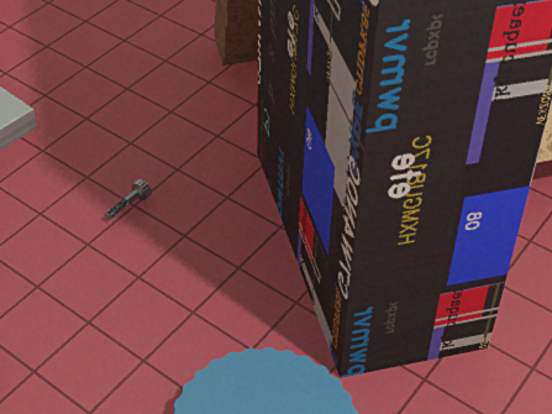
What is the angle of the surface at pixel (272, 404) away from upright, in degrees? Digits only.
90
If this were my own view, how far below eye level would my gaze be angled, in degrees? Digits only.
46
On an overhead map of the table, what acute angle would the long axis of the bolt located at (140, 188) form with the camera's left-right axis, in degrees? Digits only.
52
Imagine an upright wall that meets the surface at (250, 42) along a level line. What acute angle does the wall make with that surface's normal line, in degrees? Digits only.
74
